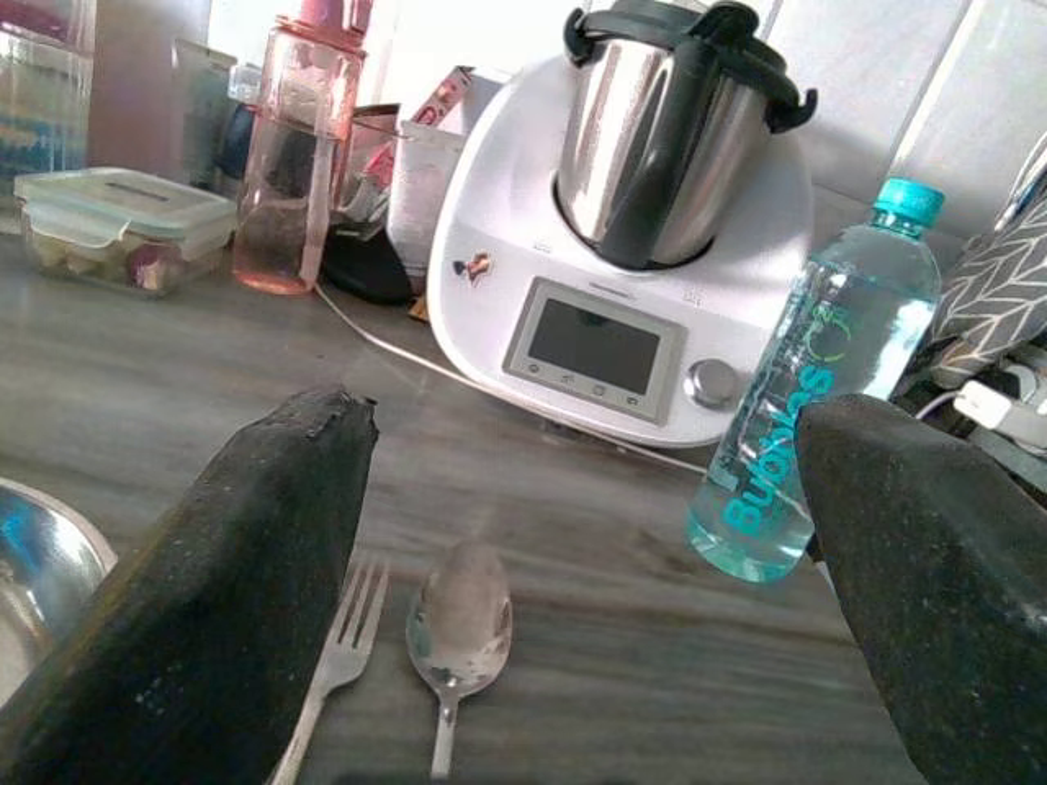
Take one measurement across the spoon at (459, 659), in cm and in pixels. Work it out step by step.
True span ≈ 3.6 cm
Edge pixels: (411, 659), (506, 659)
Span in pixels = 506 − 411 = 95 px
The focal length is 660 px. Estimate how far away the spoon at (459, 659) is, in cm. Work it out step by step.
Distance = focal length × true span / span in pixels = 660 × 3.6 / 95 = 25.0 cm
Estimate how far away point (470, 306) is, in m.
0.489
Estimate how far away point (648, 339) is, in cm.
49.9
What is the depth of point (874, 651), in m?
0.080
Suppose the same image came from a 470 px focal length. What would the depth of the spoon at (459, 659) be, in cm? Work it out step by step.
Distance = focal length × true span / span in pixels = 470 × 3.6 / 95 = 17.8 cm
